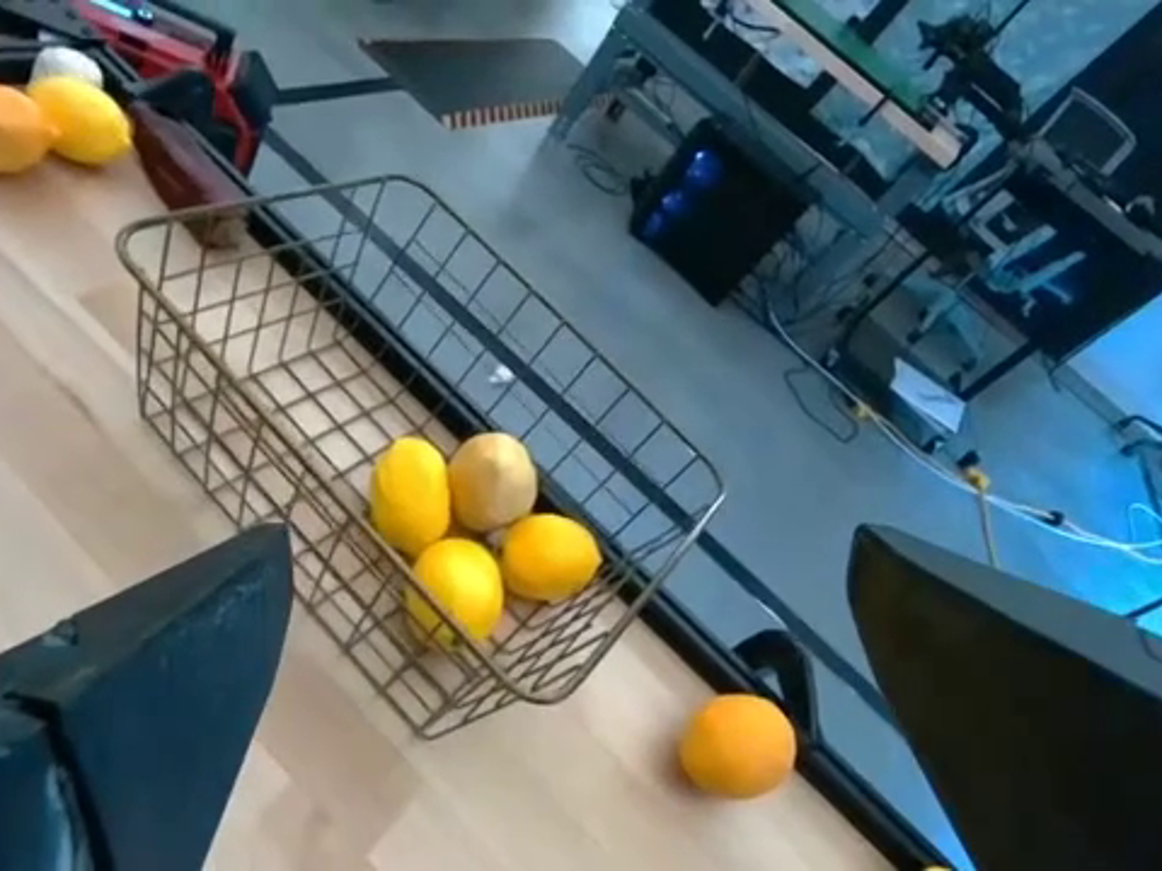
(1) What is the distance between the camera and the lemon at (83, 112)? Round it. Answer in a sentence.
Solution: It's roughly 20 in from the lens.
